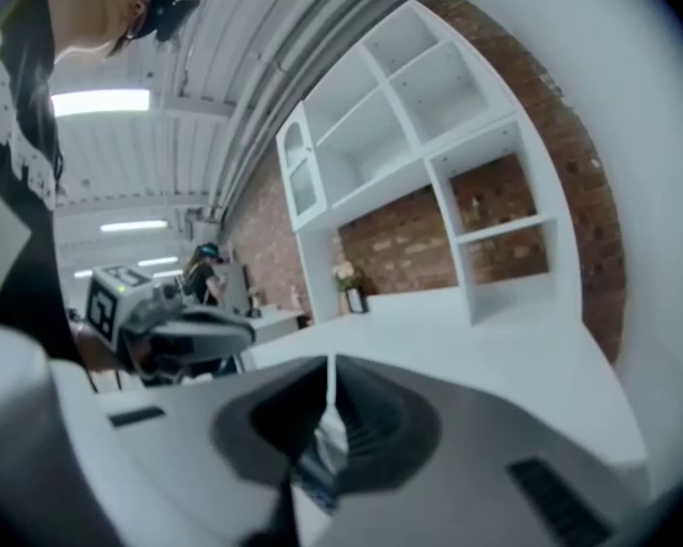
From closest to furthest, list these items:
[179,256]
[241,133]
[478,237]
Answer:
[478,237] < [241,133] < [179,256]

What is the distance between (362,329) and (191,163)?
293.8 centimetres

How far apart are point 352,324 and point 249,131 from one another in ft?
6.259

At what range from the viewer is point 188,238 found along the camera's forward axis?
11.442ft

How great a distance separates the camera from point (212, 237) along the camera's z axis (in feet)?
12.279

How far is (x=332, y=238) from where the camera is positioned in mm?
1127

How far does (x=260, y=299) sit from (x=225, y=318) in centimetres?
230.1

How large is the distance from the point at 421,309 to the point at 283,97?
1844mm

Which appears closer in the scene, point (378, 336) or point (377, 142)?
point (378, 336)

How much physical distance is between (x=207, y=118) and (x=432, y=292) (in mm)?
2287

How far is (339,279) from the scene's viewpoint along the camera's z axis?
3.381 feet

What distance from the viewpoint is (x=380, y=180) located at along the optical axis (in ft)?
1.842

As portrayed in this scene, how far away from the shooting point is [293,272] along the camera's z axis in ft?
5.395

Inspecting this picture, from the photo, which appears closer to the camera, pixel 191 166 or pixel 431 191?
pixel 431 191

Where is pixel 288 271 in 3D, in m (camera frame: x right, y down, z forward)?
(-0.501, -0.016, 1.701)

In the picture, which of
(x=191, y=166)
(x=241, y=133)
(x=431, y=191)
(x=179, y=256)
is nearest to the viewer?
(x=431, y=191)

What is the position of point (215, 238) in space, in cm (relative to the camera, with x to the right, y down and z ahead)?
(-301.9, -82.8, 384.8)

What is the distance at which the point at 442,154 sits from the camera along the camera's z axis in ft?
1.383

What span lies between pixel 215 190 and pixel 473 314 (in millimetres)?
2950

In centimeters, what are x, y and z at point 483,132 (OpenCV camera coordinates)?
(35.9, -34.8, 32.3)

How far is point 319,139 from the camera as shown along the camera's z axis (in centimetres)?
76.8

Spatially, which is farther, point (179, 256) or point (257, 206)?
point (179, 256)

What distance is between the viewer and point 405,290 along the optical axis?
902 mm
